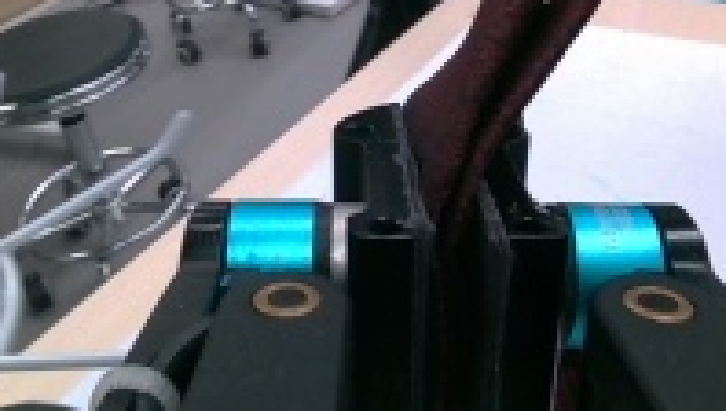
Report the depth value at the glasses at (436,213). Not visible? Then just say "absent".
absent

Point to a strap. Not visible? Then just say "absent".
(463,97)

